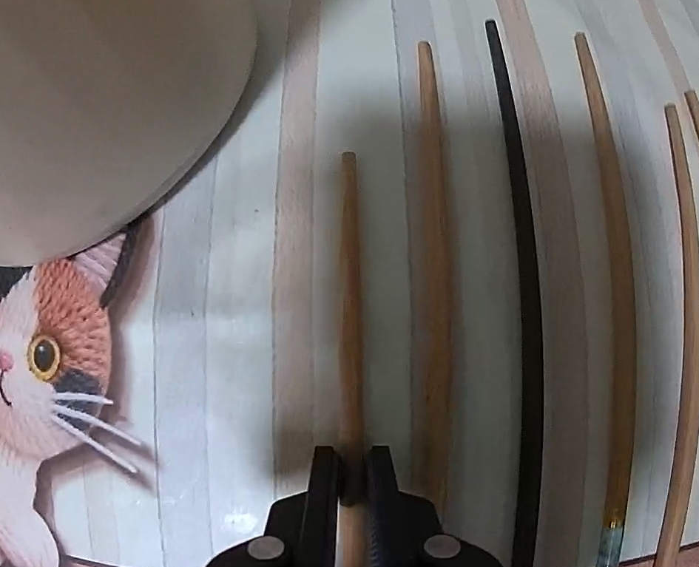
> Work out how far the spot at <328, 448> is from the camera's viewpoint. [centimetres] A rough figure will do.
Roughly 12 cm.
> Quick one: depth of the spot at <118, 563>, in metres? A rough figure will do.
Roughly 0.12 m.
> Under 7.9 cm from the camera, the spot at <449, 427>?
Nope.
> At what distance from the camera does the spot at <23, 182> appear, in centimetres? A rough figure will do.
Roughly 9 cm.
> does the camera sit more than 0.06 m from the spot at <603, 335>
Yep.
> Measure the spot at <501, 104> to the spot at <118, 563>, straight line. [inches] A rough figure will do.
Roughly 8 in.
